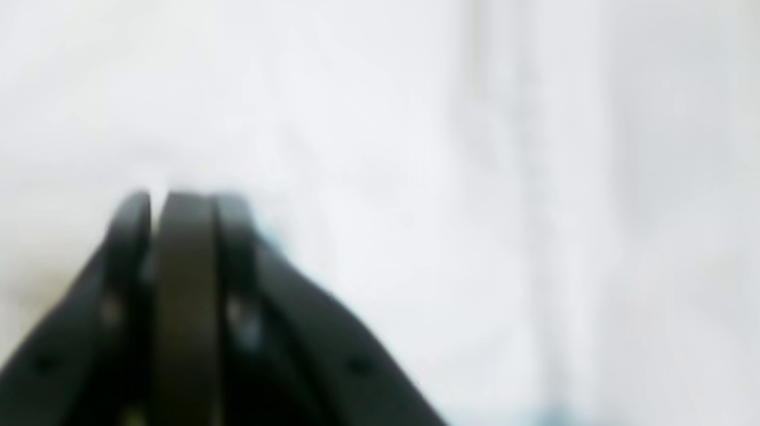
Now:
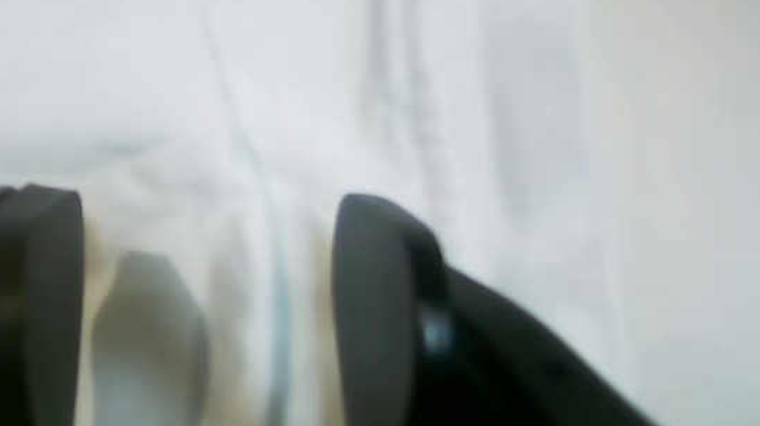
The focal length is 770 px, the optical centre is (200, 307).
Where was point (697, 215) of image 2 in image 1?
out of view
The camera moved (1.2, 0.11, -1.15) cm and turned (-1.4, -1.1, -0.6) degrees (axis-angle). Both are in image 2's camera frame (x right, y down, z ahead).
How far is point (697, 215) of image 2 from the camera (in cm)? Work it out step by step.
In image 1: out of view, so can't triangulate
Depth by eye: about 13.3 cm
